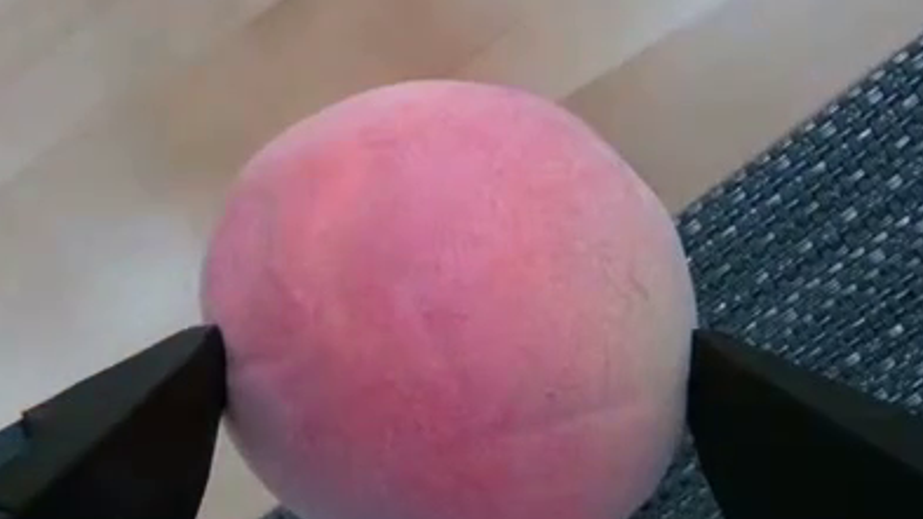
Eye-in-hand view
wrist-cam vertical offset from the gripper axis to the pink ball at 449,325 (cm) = up 1.2
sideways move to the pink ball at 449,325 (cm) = left 0.4
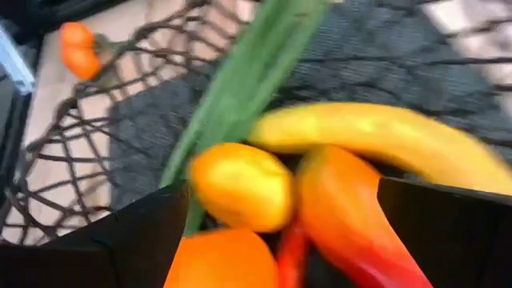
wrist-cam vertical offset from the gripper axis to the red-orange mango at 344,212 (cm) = down 2.9
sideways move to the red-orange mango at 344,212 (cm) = right 3.5
